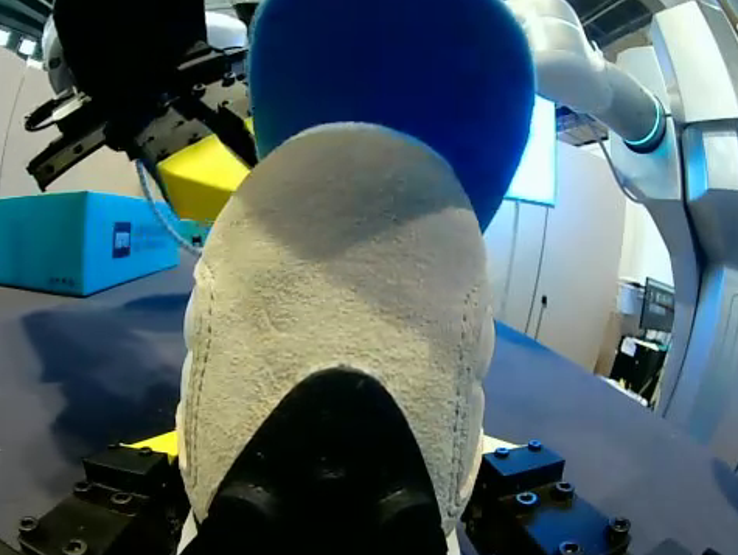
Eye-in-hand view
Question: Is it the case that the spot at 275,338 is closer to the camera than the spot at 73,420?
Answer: Yes.

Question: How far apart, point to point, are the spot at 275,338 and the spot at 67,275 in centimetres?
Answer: 44.1

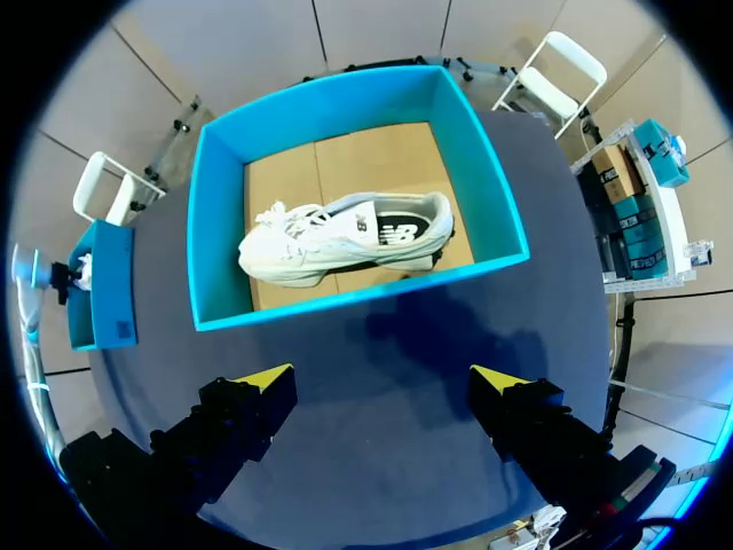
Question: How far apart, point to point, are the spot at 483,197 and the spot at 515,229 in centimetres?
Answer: 7.2

